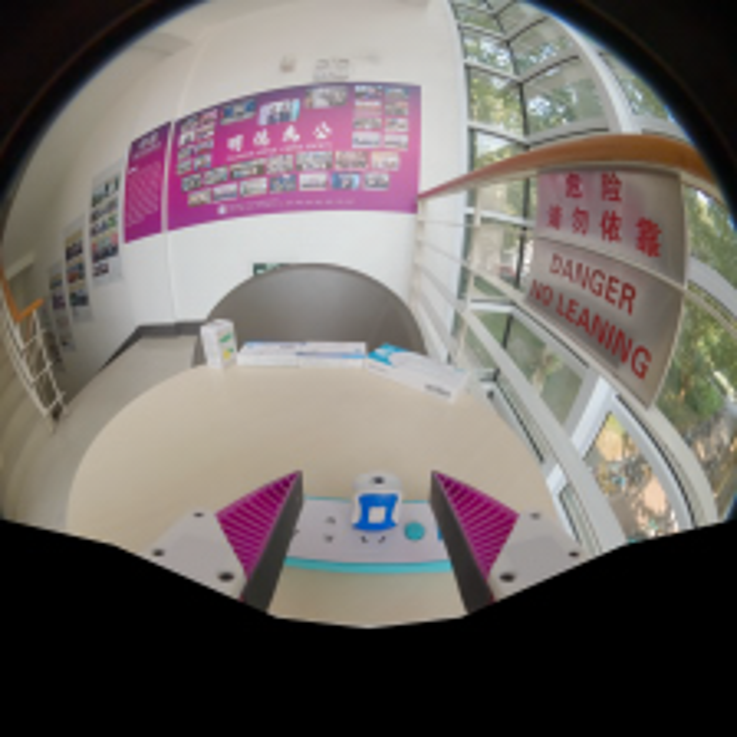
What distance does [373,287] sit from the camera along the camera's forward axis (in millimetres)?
1054

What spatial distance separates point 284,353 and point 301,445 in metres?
0.204

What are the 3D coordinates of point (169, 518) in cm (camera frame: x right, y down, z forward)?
(-19.8, 14.9, 20.1)

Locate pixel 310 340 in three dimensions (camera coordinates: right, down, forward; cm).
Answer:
(-22.1, -10.3, 108.1)

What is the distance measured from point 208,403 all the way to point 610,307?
0.594 m

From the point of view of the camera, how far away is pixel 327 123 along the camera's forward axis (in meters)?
1.526

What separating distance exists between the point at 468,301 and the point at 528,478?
86.2cm

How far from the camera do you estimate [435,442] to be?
12.79 inches

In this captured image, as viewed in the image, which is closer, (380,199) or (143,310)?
(380,199)

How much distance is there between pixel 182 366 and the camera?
1930 millimetres

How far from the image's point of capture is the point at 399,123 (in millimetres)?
1531

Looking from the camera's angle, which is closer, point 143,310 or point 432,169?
point 432,169

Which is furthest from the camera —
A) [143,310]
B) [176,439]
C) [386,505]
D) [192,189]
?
[143,310]

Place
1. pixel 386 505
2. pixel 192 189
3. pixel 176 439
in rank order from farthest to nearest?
1. pixel 192 189
2. pixel 176 439
3. pixel 386 505

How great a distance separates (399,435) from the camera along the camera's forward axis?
33.3cm

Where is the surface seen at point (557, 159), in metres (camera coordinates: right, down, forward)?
(0.332, -0.366, 0.310)

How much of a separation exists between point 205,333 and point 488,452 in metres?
0.458

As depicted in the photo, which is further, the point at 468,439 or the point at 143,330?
the point at 143,330

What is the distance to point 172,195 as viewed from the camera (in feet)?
5.591

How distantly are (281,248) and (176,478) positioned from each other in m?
2.146

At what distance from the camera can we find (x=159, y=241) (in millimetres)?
1911

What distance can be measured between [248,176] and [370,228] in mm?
1080

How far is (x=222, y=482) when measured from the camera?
0.835 ft
